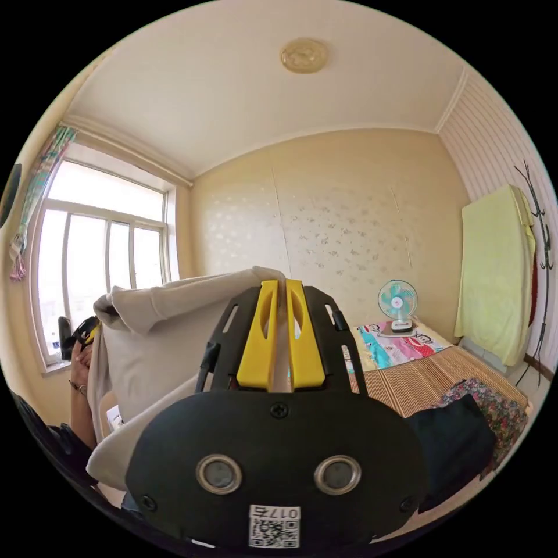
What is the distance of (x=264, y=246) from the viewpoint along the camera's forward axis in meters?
1.801

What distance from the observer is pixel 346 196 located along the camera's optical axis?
1.504m

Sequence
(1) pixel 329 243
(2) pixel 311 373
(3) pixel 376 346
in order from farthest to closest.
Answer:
(1) pixel 329 243 → (3) pixel 376 346 → (2) pixel 311 373

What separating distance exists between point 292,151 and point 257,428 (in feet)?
7.661

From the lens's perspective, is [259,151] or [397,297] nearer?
[397,297]

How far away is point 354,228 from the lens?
59.60 inches

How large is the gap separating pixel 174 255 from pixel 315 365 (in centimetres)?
231.6

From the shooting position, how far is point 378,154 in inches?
52.35

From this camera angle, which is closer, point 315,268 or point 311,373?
point 311,373

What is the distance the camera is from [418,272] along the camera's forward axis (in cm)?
133.3

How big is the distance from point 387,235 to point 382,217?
0.639 ft

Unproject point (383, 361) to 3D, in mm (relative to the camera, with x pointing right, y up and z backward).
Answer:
(686, -502, -886)

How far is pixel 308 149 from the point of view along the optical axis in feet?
5.160

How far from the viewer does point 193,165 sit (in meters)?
1.906

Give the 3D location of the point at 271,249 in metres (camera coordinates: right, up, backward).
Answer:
(-0.097, 0.395, -1.780)

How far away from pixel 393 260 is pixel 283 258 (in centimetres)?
115.1

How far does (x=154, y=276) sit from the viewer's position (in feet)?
5.397

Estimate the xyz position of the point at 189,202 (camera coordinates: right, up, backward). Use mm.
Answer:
(-1401, 1277, -2116)

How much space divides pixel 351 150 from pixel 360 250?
48.70 inches

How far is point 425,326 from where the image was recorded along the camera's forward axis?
1.084 m

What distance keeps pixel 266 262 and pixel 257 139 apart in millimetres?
1676

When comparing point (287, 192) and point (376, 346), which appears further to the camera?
point (287, 192)

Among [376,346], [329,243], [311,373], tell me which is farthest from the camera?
[329,243]
